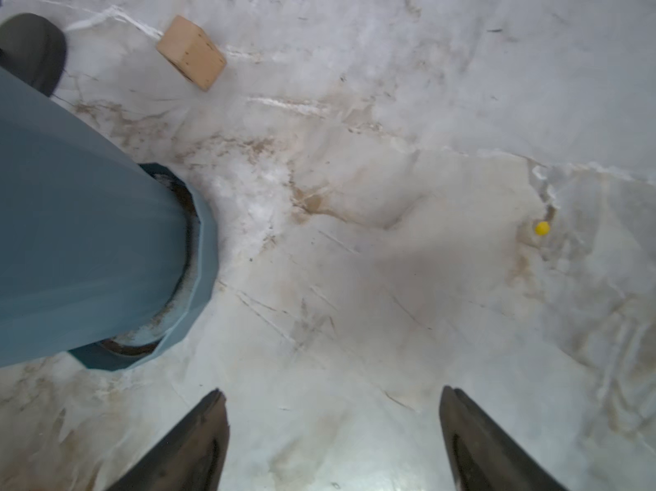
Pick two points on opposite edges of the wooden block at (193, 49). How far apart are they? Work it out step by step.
True span ≈ 3.2 cm
Opposite edges: (176, 68), (208, 35)
Span in pixels = √((208 - 176)² + (68 - 35)²) = 46 px
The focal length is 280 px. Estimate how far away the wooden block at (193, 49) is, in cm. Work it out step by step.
Depth = focal length × true span / span in pixels = 280 × 3.2 / 46 = 19.5 cm
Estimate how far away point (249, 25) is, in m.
0.225
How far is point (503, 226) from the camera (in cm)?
15.1
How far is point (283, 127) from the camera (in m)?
0.199
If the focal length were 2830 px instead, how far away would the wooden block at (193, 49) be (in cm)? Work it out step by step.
Depth = focal length × true span / span in pixels = 2830 × 3.2 / 46 = 196.9 cm
